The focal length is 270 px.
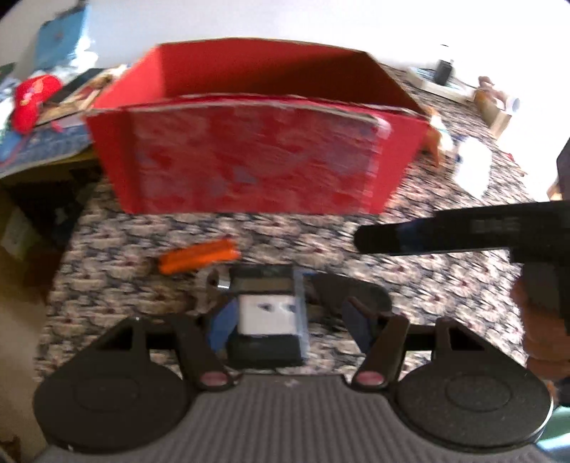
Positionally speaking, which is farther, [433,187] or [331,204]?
[433,187]

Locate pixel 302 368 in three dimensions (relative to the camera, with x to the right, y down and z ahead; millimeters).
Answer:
(7, 105, 193)

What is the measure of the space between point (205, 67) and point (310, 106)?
0.223m

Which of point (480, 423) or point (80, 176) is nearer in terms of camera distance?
point (480, 423)

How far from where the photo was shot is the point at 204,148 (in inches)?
7.57

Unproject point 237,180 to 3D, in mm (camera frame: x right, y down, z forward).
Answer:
(-50, -50, 227)

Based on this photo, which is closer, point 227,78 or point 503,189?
point 227,78

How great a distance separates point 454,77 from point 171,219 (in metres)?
0.842

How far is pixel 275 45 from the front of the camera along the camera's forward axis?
275mm

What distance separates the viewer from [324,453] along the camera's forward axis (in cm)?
3.8

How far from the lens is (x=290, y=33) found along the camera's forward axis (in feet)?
1.827

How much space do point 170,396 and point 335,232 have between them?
23.4 centimetres

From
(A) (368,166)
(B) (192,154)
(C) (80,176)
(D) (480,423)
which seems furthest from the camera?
(C) (80,176)

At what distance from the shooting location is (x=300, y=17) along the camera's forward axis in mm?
517

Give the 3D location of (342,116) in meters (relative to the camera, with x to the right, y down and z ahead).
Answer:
(0.036, -0.088, 0.178)

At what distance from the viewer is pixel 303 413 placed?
0.050 m

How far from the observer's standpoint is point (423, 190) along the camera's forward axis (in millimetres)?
328

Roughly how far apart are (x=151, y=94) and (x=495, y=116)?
0.774 meters

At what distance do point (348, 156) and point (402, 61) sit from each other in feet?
2.138

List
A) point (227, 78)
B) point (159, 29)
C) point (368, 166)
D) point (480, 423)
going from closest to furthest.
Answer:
1. point (480, 423)
2. point (368, 166)
3. point (227, 78)
4. point (159, 29)

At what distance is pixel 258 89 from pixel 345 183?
20.3cm

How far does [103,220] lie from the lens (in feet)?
0.792

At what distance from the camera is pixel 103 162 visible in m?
0.185
